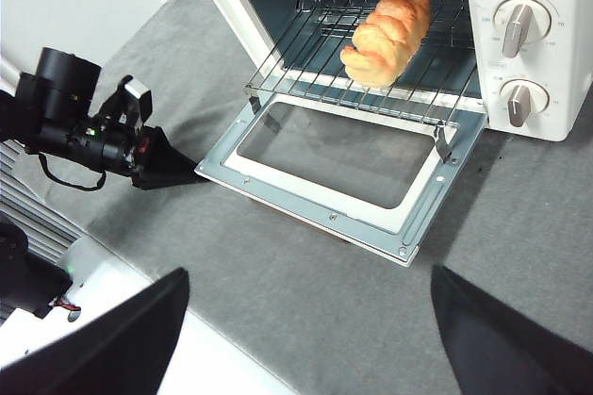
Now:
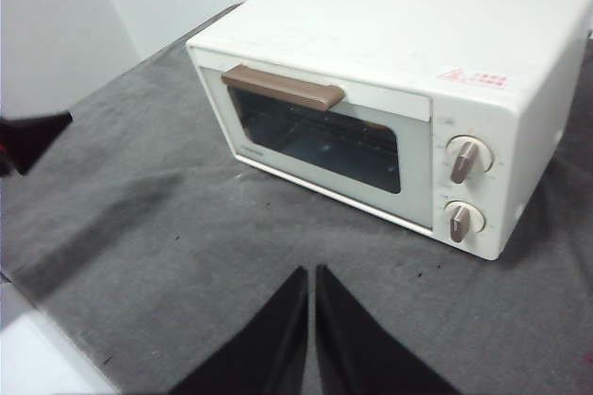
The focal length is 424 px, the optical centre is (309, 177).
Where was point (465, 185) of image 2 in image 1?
[520, 58]
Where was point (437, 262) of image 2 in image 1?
[498, 154]
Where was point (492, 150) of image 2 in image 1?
[549, 9]
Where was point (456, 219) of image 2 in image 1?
[515, 100]
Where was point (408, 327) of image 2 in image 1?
[472, 224]
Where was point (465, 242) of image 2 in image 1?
[527, 126]
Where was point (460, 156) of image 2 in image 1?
[511, 22]
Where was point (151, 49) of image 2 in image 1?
out of view
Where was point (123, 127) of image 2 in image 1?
[158, 74]
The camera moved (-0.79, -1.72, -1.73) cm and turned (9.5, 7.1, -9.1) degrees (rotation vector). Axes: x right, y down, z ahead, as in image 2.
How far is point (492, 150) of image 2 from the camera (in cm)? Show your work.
Same point in image 1: (549, 9)
Lens distortion: small
Without the rotation = (549, 9) rotated by (-9.5, -7.1, 9.1) degrees = (491, 125)
Disparity in y = 125 - 150 = -25 px
Pixels from centre = 125 - 177 = -52 px
Depth = (focal length × move down - pixels from centre × move ahead) / disparity = (424 × (-1.72) - (-52) × (-1.73)) / (-25) = (-729.28 - 89.96) / (-25) = -819.24 / (-25) = 32.8 cm
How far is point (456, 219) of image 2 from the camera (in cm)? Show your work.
Same point in image 1: (515, 100)
Lens distortion: small
Without the rotation = (515, 100) rotated by (-9.5, -7.1, 9.1) degrees = (455, 200)
Disparity in y = 200 - 219 = -19 px
Pixels from centre = 200 - 177 = 23 px
Depth = (focal length × move down - pixels from centre × move ahead) / disparity = (424 × (-1.72) - 23 × (-1.73)) / (-19) = (-729.28 - (-39.79)) / (-19) = -689.49 / (-19) = 36.3 cm
